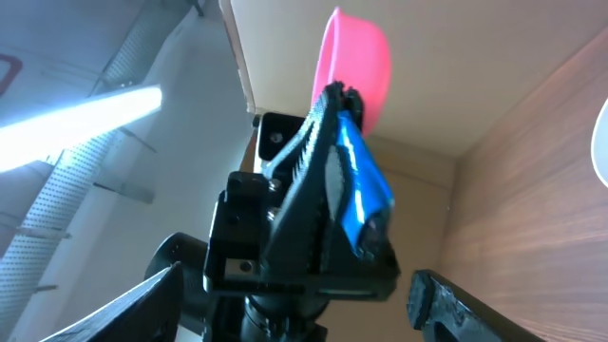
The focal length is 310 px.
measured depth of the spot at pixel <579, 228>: 457 millimetres.
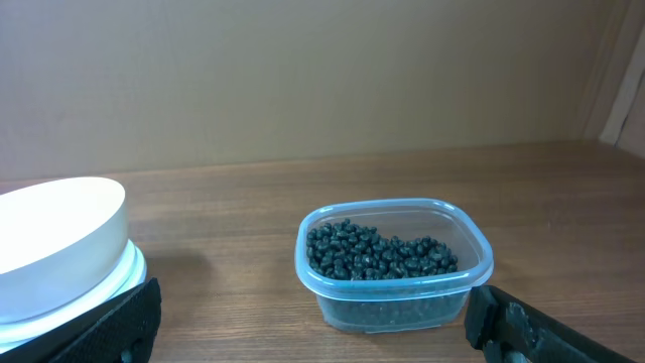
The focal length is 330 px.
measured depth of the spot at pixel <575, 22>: 539 millimetres.
